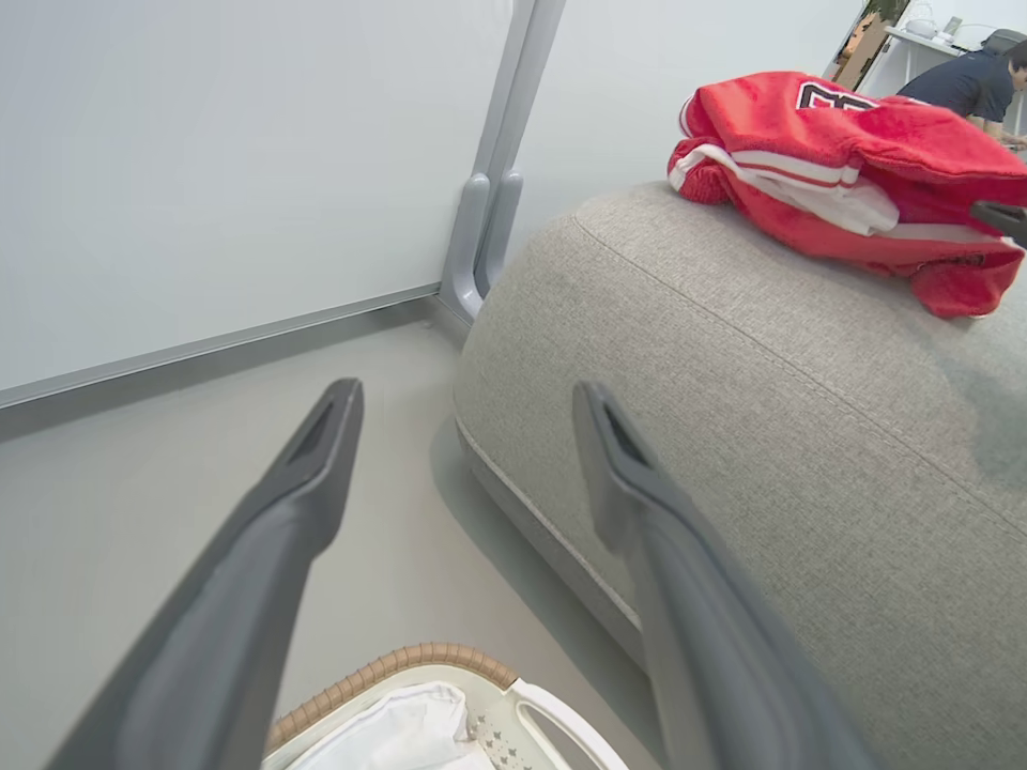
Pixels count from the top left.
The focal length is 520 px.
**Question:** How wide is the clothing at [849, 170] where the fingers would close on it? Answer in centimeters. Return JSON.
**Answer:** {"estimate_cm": 11.1}

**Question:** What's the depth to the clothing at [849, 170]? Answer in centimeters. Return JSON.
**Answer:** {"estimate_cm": 30.3}

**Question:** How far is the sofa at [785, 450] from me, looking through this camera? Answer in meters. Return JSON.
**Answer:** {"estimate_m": 0.296}

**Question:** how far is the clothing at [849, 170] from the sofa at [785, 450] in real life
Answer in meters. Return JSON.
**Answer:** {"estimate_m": 0.174}

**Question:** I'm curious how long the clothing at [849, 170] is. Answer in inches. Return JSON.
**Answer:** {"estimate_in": 9.3}

